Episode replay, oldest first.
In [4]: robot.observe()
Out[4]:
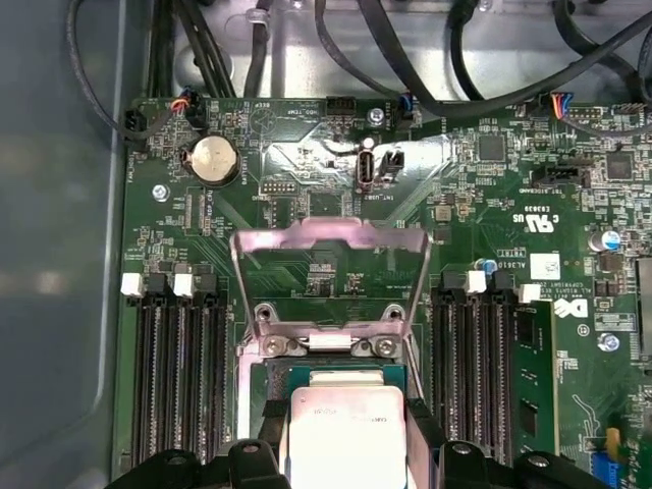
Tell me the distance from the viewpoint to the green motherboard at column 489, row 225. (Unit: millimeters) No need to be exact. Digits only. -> 177
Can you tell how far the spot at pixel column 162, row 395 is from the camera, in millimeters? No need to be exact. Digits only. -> 168
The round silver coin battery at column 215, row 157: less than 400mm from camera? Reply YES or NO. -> YES
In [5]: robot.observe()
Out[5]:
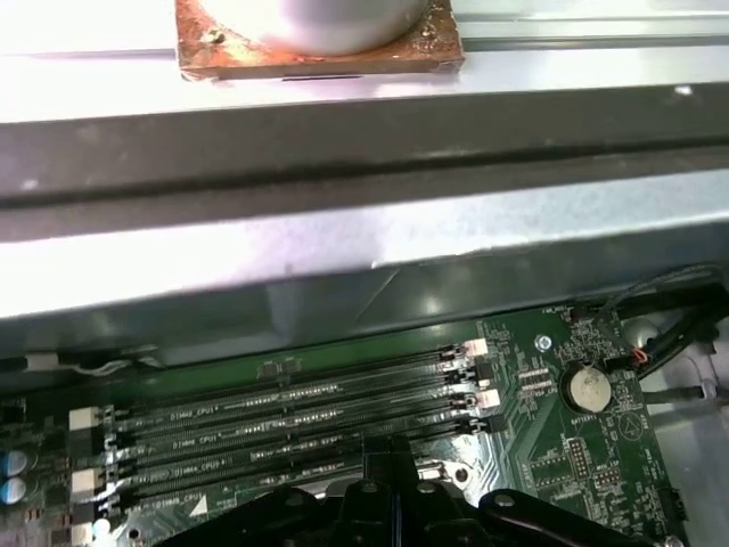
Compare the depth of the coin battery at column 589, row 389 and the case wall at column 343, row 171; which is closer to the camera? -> case wall
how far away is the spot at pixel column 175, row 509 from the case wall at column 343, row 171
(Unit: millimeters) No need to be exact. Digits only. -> 168
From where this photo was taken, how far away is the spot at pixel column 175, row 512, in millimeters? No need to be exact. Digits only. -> 166
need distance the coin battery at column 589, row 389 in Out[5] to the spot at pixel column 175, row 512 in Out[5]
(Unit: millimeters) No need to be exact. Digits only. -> 177
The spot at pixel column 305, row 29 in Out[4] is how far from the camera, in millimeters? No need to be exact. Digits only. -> 199
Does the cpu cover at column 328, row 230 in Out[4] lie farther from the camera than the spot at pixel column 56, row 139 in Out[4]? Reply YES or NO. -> YES
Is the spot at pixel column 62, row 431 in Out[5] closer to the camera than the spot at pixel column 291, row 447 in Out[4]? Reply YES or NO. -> NO
